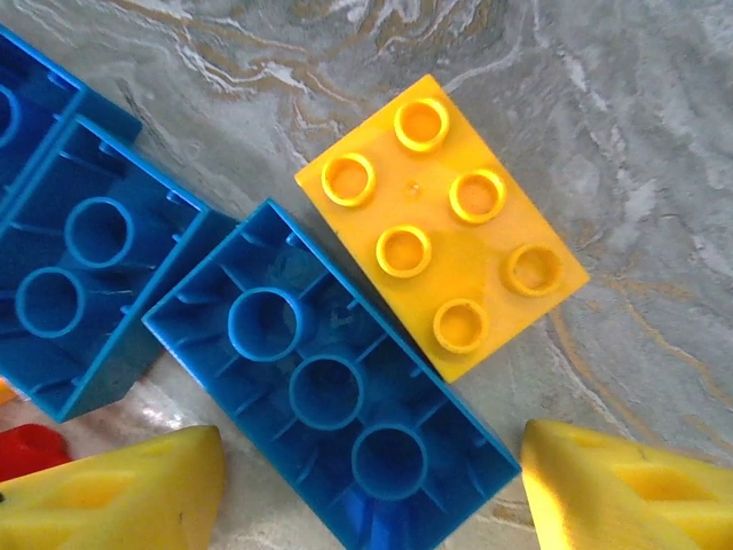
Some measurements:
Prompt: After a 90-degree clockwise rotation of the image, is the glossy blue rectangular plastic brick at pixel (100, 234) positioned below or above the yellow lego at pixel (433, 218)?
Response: above

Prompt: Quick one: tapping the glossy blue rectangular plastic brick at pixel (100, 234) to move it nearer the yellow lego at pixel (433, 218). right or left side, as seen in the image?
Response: left

